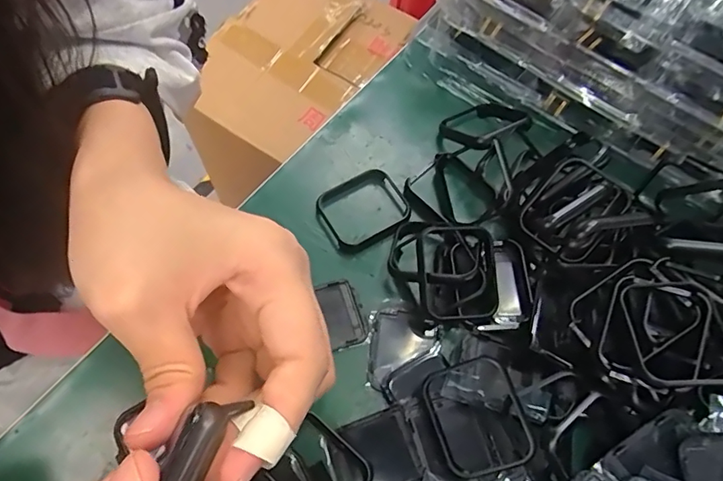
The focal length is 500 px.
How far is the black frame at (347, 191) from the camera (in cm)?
26.5
